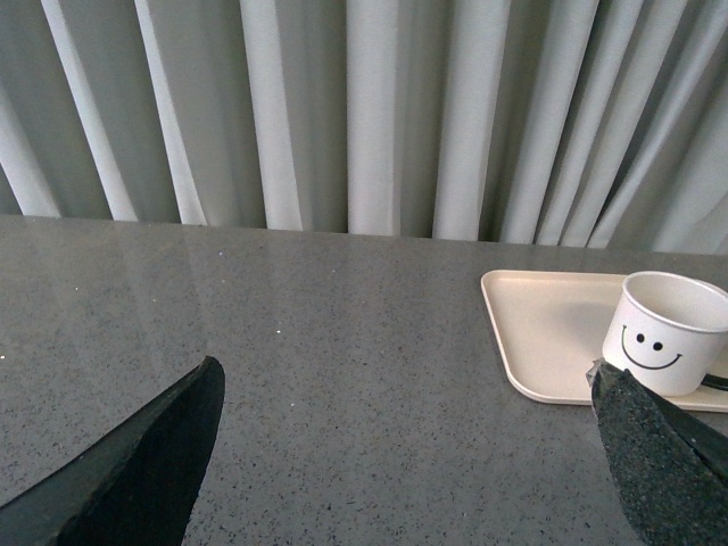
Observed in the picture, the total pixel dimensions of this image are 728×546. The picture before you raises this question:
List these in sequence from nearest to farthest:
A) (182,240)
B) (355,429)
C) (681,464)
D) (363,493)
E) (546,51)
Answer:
(681,464) → (363,493) → (355,429) → (546,51) → (182,240)

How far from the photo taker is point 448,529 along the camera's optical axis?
1.031ft

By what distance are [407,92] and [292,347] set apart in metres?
0.370

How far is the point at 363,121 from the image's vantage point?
0.609 m

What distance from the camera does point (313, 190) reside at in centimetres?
70.2

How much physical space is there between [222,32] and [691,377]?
65.9cm

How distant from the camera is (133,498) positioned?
0.068 metres

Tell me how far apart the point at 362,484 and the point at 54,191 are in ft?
2.303

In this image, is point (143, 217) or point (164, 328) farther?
point (143, 217)

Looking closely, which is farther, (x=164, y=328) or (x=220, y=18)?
(x=220, y=18)

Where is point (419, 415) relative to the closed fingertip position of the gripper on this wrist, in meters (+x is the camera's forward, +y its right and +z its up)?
(0.299, 0.041, -0.099)

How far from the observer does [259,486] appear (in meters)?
0.339

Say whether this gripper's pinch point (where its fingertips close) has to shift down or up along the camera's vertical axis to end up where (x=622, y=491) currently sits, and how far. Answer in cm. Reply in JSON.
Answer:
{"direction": "down", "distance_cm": 2.0}

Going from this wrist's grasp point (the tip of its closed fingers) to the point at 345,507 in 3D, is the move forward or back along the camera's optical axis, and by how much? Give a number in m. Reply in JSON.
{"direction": "forward", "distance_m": 0.224}

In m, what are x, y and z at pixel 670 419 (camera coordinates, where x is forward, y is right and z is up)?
(0.079, 0.054, -0.024)

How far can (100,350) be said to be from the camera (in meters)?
0.468

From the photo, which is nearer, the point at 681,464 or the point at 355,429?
the point at 681,464

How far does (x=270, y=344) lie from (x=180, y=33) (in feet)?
1.326

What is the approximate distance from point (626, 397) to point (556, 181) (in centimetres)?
61.7

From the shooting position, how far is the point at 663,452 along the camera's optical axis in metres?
0.078

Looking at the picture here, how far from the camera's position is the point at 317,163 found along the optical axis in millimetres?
684

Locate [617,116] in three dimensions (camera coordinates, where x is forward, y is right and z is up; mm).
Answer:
(570, 323, 207)

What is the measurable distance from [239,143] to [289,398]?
43.3cm

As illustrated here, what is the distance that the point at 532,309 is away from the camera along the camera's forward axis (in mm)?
540

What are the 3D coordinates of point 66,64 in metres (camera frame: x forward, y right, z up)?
(0.589, -0.388, 0.283)

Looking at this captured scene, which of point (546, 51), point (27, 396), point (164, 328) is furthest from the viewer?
point (546, 51)

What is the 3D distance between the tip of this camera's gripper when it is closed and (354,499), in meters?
0.269
